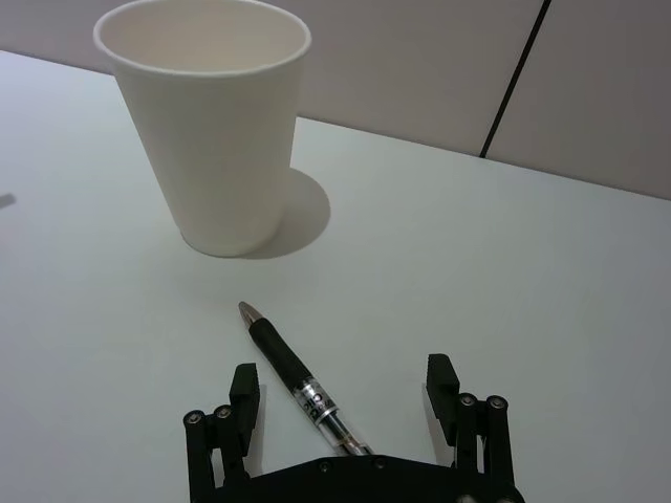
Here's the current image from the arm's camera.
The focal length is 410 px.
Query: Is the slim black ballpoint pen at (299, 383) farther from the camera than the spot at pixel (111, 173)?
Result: no
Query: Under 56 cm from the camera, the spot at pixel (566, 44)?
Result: yes
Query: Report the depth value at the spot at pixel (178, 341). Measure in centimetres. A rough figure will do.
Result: 22 cm
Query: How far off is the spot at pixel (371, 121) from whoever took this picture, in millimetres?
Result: 346 mm
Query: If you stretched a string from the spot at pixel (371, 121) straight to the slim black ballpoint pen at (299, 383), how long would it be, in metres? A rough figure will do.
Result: 0.24 m
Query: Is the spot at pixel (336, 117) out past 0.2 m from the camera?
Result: yes
